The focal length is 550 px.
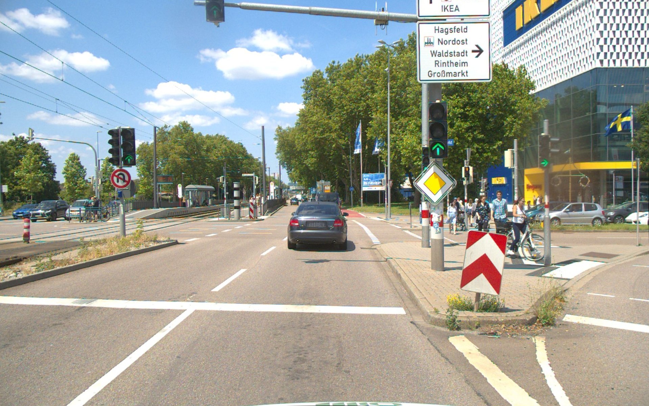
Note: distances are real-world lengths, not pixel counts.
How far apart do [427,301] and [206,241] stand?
1301cm

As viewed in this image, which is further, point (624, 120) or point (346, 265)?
point (624, 120)

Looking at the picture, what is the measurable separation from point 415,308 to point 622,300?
12.4 feet

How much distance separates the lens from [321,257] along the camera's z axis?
577 inches

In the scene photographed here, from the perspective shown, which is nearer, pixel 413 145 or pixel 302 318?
pixel 302 318

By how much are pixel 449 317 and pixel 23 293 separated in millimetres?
6567

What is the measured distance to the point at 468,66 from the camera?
11316mm

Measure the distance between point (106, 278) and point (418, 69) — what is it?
24.0 feet

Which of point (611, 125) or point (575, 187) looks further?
point (575, 187)

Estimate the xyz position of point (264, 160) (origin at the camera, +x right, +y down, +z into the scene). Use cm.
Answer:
(-709, -409, 5960)

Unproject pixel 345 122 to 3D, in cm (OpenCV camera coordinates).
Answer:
(226, -1029, 7616)

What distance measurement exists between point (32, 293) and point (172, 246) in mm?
8518

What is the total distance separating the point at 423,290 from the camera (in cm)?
875

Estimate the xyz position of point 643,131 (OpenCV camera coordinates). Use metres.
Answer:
(29.20, -6.08, 50.89)

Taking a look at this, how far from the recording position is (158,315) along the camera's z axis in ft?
23.6

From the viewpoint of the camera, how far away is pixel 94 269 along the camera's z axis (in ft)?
38.1

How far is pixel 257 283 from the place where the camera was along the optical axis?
32.8 feet

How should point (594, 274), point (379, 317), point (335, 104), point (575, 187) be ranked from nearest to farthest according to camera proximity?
point (379, 317) → point (594, 274) → point (575, 187) → point (335, 104)

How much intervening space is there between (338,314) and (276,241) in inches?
501

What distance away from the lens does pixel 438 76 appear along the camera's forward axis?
444 inches

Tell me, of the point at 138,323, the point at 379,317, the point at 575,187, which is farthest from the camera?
the point at 575,187

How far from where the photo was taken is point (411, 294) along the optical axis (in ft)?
29.8

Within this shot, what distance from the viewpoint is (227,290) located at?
9.15 m
